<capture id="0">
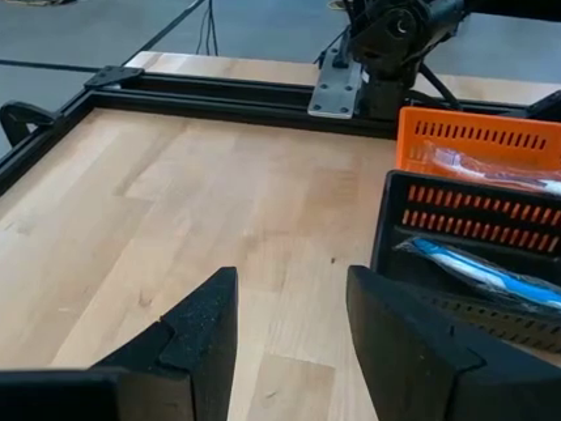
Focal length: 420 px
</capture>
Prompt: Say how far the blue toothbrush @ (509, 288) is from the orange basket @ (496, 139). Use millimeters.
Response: 182mm

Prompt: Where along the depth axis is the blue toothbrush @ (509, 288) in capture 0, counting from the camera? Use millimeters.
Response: 285mm

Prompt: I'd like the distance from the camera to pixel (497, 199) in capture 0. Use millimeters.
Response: 329mm

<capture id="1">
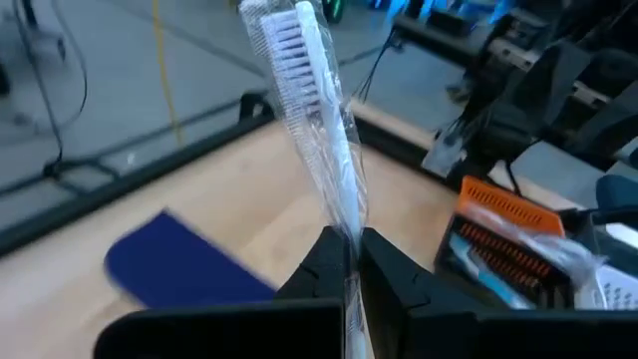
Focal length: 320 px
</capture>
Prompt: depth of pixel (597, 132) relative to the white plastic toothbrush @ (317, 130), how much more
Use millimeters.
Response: 129mm

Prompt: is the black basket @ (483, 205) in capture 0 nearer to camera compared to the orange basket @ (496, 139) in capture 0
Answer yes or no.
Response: Yes

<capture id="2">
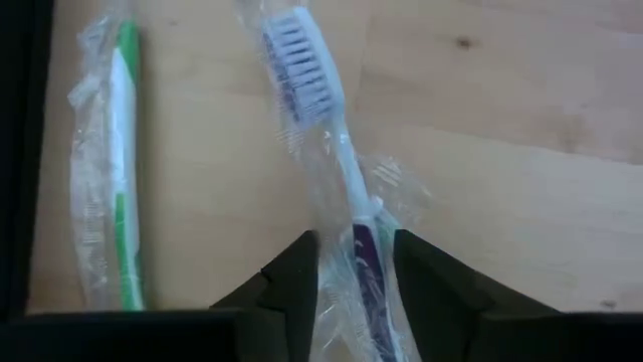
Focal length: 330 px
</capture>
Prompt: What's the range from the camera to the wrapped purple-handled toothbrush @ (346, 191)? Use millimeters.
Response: 114mm

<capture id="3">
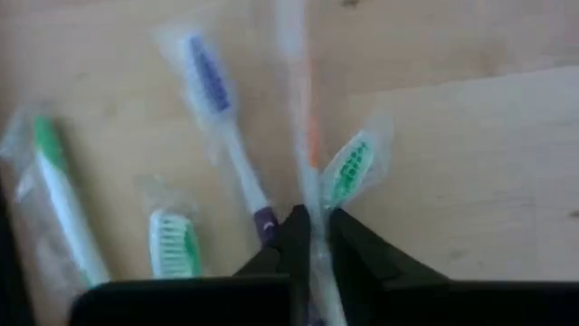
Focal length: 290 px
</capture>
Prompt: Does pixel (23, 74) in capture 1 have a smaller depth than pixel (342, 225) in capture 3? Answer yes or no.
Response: No

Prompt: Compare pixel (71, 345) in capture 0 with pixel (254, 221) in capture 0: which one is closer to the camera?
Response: Pixel (71, 345) in capture 0

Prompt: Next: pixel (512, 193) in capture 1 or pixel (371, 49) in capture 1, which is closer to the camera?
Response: Pixel (512, 193) in capture 1

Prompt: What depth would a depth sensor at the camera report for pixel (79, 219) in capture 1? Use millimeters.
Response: 358mm

